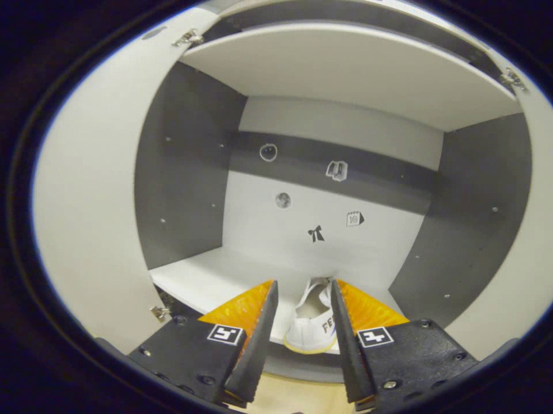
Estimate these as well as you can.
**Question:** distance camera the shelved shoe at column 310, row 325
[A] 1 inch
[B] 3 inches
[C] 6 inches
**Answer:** C

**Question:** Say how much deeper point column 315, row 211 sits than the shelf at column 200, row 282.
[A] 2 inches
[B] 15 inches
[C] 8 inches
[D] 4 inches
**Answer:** D

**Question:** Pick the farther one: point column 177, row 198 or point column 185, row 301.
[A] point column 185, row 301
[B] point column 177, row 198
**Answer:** B

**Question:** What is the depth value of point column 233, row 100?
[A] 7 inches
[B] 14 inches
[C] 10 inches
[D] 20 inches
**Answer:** B

